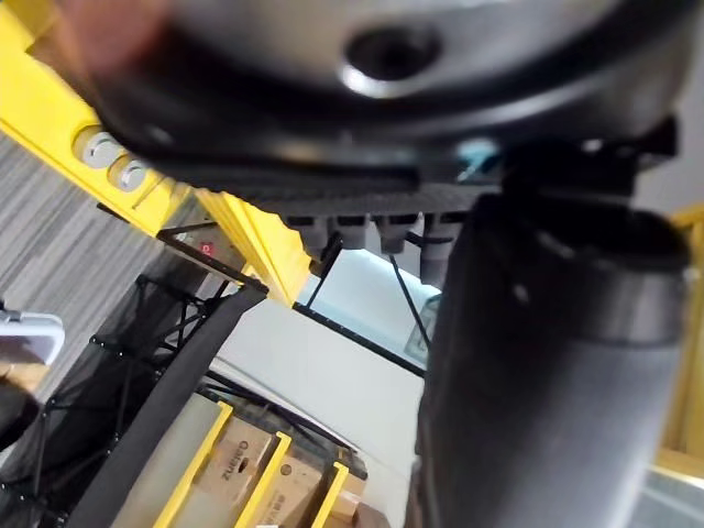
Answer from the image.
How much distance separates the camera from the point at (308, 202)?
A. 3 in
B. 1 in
A
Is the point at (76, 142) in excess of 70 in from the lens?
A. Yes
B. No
B
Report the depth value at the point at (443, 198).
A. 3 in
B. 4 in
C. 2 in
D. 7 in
A
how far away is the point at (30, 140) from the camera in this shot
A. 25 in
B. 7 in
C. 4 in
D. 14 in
A
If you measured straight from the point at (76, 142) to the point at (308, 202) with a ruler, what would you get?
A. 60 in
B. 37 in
B
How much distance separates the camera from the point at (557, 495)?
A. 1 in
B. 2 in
B
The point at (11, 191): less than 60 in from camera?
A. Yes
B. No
A
